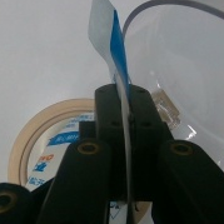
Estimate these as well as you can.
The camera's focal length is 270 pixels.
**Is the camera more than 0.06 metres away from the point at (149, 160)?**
yes

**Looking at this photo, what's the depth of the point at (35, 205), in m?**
roughly 0.064 metres

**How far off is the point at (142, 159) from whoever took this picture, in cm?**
roughly 8.7 centimetres

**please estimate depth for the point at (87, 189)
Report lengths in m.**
roughly 0.062 metres

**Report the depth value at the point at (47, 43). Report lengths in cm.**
roughly 23.7 centimetres

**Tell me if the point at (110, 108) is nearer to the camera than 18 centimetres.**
yes

